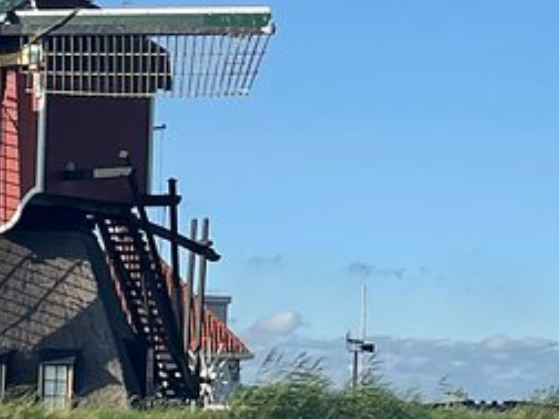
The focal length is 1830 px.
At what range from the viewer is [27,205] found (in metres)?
36.3

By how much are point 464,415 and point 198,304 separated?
879 centimetres

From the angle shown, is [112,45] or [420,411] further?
[420,411]

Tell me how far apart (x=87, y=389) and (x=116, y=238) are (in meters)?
3.19

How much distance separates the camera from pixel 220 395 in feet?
127

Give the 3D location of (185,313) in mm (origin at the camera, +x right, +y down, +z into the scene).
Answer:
(-2067, 2282, 40232)

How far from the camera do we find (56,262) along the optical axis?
122 ft

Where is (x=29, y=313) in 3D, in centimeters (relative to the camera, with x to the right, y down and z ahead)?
(-509, 213, 3739)

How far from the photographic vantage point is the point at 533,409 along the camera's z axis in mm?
50315

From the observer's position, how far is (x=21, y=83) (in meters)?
36.5

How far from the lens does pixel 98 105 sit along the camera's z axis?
1471 inches

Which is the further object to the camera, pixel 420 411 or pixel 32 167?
pixel 420 411

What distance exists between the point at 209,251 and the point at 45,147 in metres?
4.64

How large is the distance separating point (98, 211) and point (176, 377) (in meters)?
3.93

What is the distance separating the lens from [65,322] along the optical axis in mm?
37139

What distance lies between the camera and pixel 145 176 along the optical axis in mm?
38098

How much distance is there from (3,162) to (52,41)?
276 cm

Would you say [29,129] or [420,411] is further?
[420,411]

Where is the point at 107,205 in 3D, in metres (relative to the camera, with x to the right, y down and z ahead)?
(-3.50, -0.09, 37.29)

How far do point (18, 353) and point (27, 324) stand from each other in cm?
61

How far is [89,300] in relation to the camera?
36916 mm
